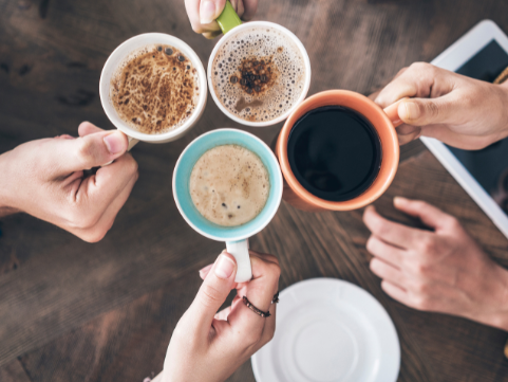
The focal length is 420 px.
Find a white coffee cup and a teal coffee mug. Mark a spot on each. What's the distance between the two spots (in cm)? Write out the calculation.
White coffee cup: at (264, 26), depth ≈ 33.4 cm
Teal coffee mug: at (214, 229), depth ≈ 32.4 cm
Difference across the image ≈ 16.5 cm
Depth difference = 33.4 − 32.4 = 1.0 cm
Distance = √(difference across the image² + depth difference²) = √(16.5² + 1.0²) = 16.5 cm
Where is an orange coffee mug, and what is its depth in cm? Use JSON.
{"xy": [374, 120], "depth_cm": 32.3}
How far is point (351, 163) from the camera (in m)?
0.354
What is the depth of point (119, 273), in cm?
43.8
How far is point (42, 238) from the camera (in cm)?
44.0
